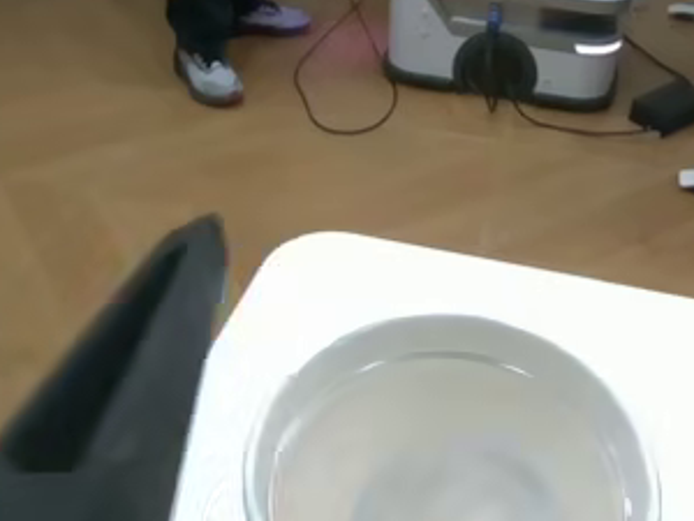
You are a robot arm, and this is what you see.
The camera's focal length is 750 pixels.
**Please give distance of the surface at column 304, row 54 from the surface at column 412, row 309. Give it in metres.**
Around 1.81 m.

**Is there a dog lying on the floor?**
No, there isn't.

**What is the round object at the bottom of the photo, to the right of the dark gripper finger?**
It is a round container with a pale, whitish-grey interior.

**The surface at column 438, row 112 vs the surface at column 683, row 239, which is nearer the lens?**
Pretty sure it's the surface at column 683, row 239.

**which one closer to camera, the surface at column 535, row 197 or the surface at column 412, row 309?**
That would be the surface at column 412, row 309.

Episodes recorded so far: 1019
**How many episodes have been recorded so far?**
1019 episodes

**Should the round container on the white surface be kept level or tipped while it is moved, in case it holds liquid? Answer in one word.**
Level

**0.3 m — is the point at column 452, row 485 closer than that to the camera?**
Yes

